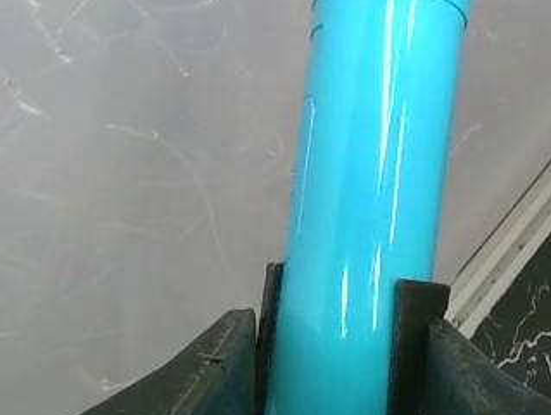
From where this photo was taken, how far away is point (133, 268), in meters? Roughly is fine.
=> Approx. 0.30 m.
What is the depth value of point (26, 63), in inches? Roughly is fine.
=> Approx. 9 in.
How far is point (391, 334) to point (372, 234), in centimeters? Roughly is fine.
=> Approx. 2 cm.
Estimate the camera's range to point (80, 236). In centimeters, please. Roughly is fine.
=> Approx. 27 cm.
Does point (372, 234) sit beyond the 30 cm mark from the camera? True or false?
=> False.
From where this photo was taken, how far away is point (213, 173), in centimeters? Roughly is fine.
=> Approx. 30 cm.
